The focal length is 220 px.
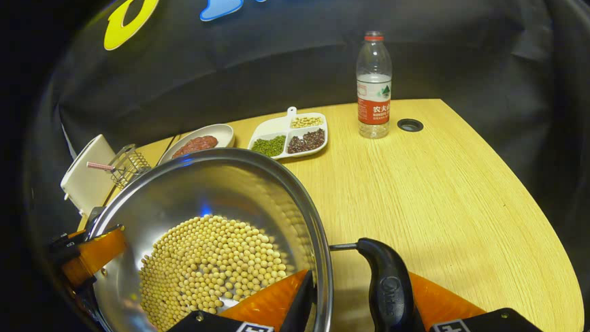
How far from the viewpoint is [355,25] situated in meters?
0.386

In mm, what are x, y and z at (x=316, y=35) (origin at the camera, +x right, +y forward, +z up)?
(27, 418, 339)

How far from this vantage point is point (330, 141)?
411 mm

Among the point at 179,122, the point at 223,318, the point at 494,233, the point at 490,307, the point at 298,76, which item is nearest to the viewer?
the point at 223,318

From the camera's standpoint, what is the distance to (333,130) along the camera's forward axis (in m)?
0.444

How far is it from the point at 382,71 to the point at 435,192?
23.5 centimetres

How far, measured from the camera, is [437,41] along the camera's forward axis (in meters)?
0.364

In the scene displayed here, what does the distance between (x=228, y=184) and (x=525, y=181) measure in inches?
30.56

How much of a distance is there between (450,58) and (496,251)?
20.23 inches

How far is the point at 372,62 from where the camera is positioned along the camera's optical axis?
1.005ft

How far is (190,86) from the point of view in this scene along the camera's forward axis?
521 millimetres

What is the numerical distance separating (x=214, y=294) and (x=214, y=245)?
0.056m

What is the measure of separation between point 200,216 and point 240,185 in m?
0.078

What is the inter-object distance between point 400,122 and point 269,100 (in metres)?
0.331

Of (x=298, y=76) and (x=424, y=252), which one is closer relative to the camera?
(x=424, y=252)

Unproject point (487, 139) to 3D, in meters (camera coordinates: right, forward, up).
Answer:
(0.552, 0.453, 0.105)

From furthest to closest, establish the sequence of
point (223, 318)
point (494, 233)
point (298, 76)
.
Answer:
point (298, 76) → point (494, 233) → point (223, 318)

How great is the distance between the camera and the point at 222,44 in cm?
44.1

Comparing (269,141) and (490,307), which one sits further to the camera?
(269,141)

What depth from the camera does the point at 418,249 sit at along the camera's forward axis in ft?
0.644

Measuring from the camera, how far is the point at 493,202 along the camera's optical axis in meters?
0.206

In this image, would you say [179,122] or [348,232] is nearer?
[348,232]

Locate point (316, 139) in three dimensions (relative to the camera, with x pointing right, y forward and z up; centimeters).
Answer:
(3.8, 40.3, 5.7)
